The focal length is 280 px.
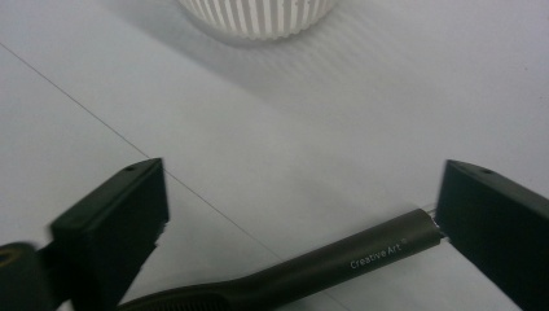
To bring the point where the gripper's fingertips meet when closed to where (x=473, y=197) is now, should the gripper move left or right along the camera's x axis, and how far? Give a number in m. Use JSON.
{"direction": "right", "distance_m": 0.047}

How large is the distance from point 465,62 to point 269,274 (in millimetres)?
167

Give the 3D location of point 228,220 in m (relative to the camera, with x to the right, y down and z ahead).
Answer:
(-0.026, 0.037, 0.159)

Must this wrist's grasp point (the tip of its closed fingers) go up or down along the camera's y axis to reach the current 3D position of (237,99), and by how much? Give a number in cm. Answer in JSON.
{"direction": "up", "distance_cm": 4.1}

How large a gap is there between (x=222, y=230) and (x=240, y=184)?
27 millimetres

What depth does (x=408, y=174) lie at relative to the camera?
0.158 metres

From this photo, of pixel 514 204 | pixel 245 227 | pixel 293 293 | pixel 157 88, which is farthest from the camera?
pixel 157 88

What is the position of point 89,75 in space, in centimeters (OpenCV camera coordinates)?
(-12.1, -5.2, 18.4)

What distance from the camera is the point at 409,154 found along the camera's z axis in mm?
160

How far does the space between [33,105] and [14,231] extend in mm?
79

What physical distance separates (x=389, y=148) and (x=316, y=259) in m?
0.075

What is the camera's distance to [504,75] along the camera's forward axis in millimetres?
166

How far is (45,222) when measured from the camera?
165mm

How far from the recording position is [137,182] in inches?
3.05

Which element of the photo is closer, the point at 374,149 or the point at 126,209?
the point at 126,209

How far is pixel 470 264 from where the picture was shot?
0.147 m

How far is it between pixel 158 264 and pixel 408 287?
13.5 centimetres

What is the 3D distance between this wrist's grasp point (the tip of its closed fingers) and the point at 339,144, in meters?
0.061

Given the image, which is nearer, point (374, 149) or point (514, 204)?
point (514, 204)

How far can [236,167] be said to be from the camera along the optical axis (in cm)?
16.5

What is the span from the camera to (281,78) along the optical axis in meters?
0.174

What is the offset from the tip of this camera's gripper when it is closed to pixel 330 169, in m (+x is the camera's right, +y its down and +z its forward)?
(0.024, 0.001, 0.049)

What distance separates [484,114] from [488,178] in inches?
4.28

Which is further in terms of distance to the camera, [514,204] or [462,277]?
[462,277]

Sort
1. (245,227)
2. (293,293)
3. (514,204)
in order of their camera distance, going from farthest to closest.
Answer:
(245,227), (293,293), (514,204)

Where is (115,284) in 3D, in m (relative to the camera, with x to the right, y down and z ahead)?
(-0.038, 0.031, 0.067)

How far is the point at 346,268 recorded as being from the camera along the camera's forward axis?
0.443 ft
